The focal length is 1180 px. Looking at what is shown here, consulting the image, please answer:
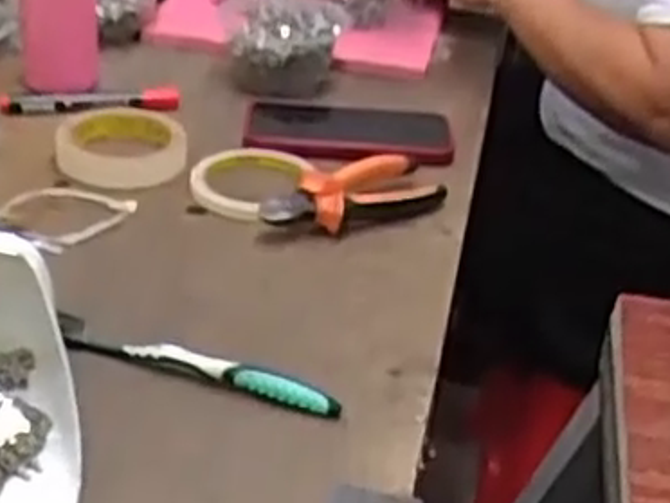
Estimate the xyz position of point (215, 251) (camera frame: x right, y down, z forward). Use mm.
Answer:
(-81, 0, 801)

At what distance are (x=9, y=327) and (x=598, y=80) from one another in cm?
64.7

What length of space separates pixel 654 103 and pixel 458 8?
0.964 ft

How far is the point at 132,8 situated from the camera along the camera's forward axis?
1.129 meters

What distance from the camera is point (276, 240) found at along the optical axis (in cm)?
80.9

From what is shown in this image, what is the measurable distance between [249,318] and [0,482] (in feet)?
0.672

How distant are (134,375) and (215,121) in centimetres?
39.7

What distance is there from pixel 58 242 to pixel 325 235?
7.13 inches

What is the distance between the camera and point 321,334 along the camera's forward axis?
72.2cm

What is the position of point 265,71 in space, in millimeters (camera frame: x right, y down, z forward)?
(-60, -152, 1018)

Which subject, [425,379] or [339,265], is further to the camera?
[339,265]

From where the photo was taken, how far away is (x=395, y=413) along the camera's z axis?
0.661 metres

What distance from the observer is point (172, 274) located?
0.756m

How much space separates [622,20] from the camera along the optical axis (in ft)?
3.751

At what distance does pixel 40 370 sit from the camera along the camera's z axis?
64.4 cm

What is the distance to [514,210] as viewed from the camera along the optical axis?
1225 millimetres

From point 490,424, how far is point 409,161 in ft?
3.171

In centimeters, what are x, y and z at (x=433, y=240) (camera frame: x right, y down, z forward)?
(6.9, -0.7, 83.6)

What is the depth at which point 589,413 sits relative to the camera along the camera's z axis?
0.881 m
